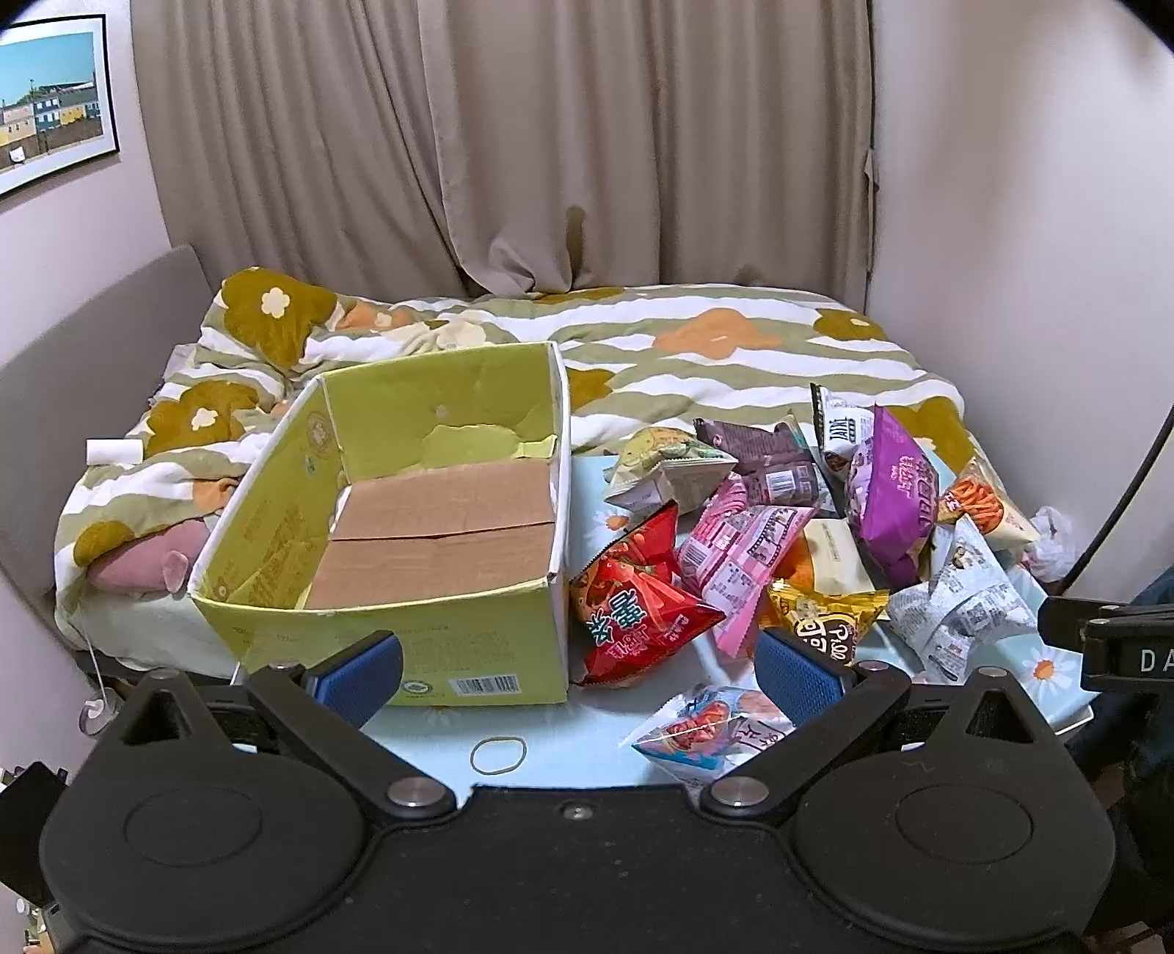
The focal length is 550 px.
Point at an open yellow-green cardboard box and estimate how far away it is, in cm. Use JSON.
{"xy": [411, 514], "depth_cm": 50.5}
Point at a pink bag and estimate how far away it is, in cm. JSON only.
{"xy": [734, 550], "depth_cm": 36.4}
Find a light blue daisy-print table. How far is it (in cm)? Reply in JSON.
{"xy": [558, 734], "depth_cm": 34.0}
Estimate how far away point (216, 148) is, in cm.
107.4
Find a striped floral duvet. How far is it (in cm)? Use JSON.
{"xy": [660, 337], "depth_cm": 115.2}
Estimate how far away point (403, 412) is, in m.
0.523
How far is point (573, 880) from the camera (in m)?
0.047
